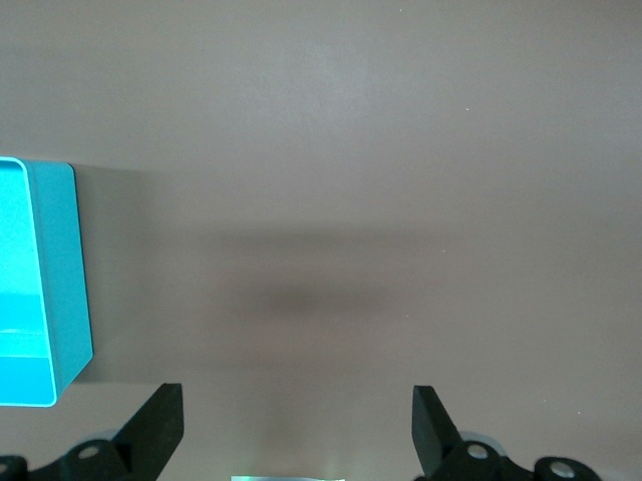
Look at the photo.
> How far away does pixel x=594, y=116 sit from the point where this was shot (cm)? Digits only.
51.1
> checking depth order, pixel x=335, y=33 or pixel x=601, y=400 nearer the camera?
pixel x=335, y=33
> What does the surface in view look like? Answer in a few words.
Plain, smooth and greyish, slightly shiny
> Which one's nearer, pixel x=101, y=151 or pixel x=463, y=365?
pixel x=101, y=151
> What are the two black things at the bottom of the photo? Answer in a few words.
The gripper's fingers
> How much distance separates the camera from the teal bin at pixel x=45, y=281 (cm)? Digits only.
47.5
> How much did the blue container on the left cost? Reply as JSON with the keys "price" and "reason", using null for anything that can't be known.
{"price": null, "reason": "The photo doesn't show what the container cost."}
